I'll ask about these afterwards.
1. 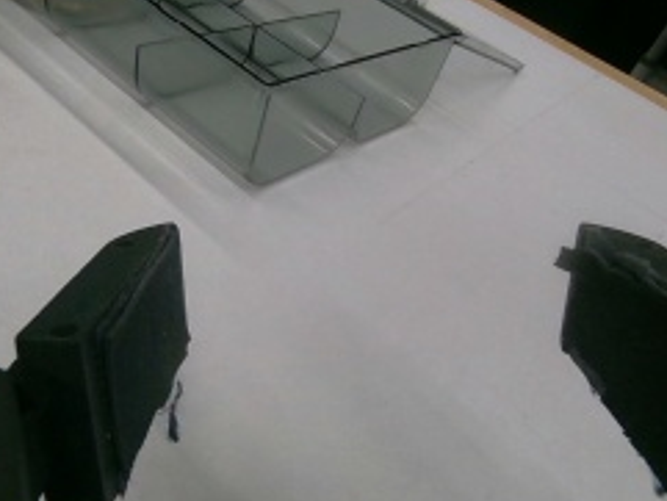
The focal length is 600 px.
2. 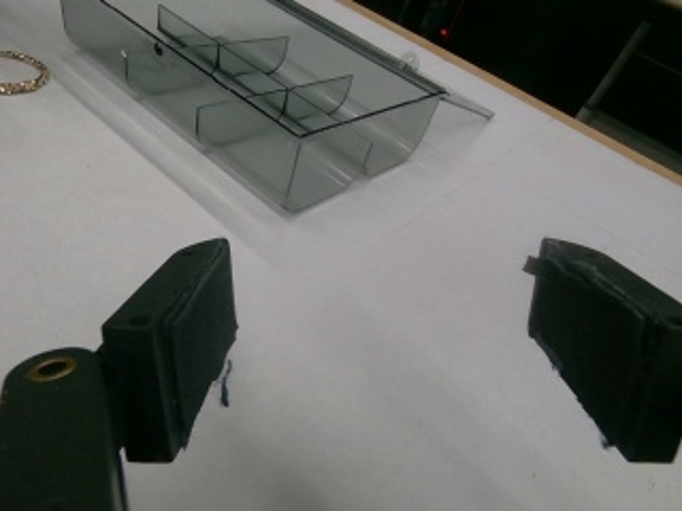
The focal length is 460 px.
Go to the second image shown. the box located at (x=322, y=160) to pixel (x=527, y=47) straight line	165 cm
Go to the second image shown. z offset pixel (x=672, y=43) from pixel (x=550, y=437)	113 cm
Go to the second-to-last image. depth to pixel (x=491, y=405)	18 cm
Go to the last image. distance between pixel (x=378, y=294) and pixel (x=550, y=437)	8 cm
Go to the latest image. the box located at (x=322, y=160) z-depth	21 cm
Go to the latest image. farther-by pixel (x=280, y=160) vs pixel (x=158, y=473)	7 cm
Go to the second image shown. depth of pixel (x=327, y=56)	30 cm
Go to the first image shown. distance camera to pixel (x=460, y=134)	29 cm
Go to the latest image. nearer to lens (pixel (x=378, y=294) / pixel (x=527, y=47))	pixel (x=378, y=294)
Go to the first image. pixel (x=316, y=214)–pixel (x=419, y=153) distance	7 cm
